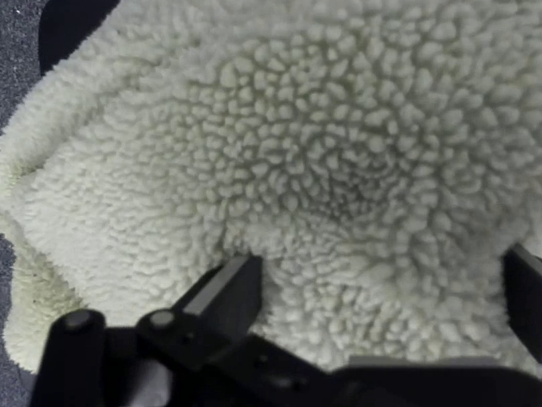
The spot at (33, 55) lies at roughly 1.26 m from the camera.
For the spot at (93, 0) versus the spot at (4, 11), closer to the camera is the spot at (93, 0).
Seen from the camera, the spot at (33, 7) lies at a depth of 1.22 m.
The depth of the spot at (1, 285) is 1.52 m.
